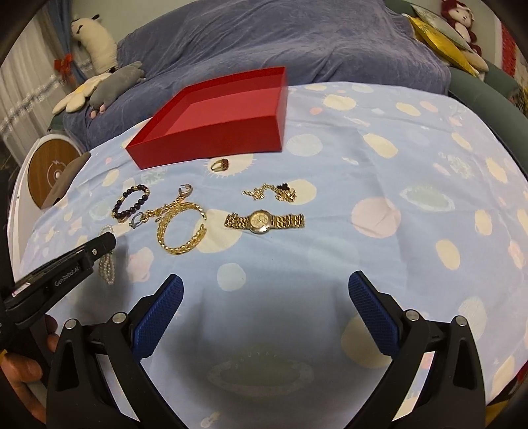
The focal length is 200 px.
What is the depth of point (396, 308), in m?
0.068
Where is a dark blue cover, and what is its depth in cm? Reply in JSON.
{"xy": [226, 44], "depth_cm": 83.1}
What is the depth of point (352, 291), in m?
0.105
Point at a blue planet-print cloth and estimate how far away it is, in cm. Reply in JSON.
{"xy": [409, 194], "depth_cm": 17.1}
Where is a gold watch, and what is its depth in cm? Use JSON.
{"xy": [261, 221], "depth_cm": 18.2}
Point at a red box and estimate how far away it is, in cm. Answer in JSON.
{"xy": [235, 114], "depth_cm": 32.7}
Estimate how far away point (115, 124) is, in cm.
79.8
